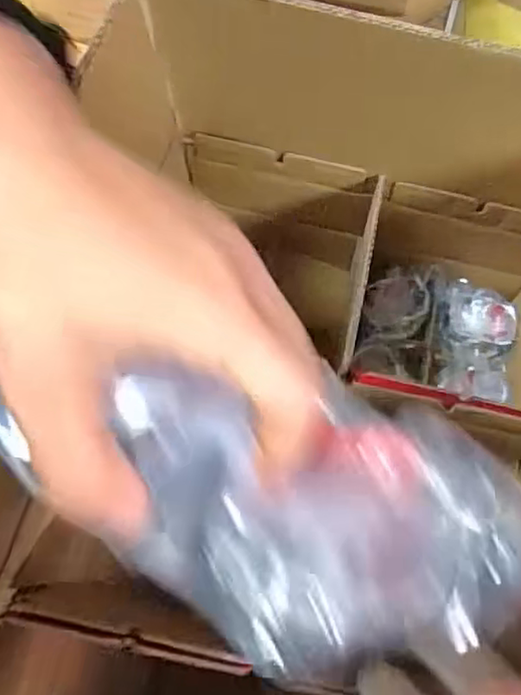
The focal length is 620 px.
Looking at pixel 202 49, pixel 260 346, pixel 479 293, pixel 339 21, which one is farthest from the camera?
pixel 479 293

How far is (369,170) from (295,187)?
0.244 ft

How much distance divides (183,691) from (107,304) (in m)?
0.546

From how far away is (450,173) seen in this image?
47.6 centimetres

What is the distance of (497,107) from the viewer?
1.272ft

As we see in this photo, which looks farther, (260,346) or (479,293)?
(479,293)

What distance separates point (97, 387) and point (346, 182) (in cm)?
39.4

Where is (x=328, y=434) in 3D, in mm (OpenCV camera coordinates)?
(23, 26, 214)

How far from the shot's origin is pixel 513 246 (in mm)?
550

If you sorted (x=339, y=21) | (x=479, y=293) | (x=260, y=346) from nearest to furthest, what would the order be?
(x=260, y=346), (x=339, y=21), (x=479, y=293)

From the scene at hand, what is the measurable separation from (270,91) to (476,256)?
0.875 ft

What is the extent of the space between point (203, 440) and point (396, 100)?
0.320 m

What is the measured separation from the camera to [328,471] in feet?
0.691

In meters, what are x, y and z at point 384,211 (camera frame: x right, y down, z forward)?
(0.115, -0.127, 0.553)

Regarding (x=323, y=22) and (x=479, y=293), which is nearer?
(x=323, y=22)

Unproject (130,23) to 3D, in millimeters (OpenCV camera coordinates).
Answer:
(-94, -231, 419)

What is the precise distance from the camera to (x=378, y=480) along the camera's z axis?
210mm

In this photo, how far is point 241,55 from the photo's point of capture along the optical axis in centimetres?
41.9

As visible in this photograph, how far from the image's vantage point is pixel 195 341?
0.183 metres

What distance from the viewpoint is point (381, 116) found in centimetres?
44.2

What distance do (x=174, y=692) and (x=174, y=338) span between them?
53.8cm

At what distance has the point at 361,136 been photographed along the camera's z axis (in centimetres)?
47.0
